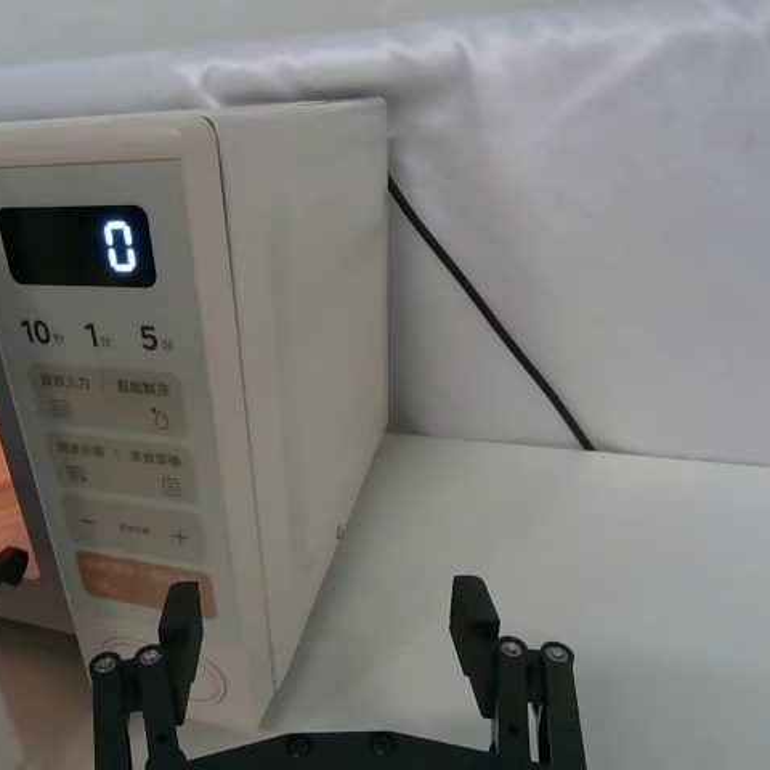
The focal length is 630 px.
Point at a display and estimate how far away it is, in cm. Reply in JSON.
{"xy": [81, 244], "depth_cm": 18.9}
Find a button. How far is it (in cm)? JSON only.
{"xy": [209, 684], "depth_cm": 25.8}
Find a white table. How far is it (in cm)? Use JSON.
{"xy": [618, 579], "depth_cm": 35.9}
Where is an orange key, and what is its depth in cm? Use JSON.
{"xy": [145, 583], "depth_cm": 24.3}
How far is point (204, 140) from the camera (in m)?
0.17
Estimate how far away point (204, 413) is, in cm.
20.1
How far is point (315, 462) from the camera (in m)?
0.31
